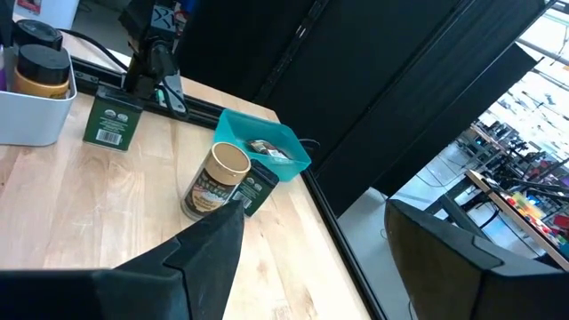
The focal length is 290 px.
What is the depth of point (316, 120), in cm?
148.6
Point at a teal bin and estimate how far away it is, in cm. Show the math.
Position in the image: (242, 128)
Edge pixels: (220, 115), (306, 166)
Span in the image = √((306 − 220)² + (166 − 115)²) = 100 px
Real span ≈ 19.8 cm
Depth = focal length × real span / span in the image = 290 × 19.8 / 100 = 57.4 cm
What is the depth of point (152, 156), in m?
0.456
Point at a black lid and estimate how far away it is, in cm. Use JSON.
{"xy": [44, 62], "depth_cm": 30.5}
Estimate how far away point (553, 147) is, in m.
3.085
